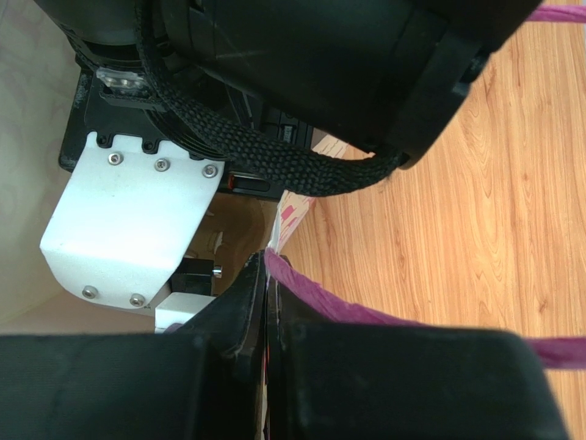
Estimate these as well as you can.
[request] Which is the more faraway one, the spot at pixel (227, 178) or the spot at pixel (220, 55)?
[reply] spot at pixel (227, 178)
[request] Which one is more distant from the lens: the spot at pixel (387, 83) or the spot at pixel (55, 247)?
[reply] spot at pixel (55, 247)
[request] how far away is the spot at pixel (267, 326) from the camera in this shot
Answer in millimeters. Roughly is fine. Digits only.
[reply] 85
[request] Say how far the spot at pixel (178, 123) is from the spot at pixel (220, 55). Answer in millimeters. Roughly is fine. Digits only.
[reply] 84
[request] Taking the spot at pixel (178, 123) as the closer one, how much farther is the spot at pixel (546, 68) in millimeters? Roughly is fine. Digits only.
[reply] 309
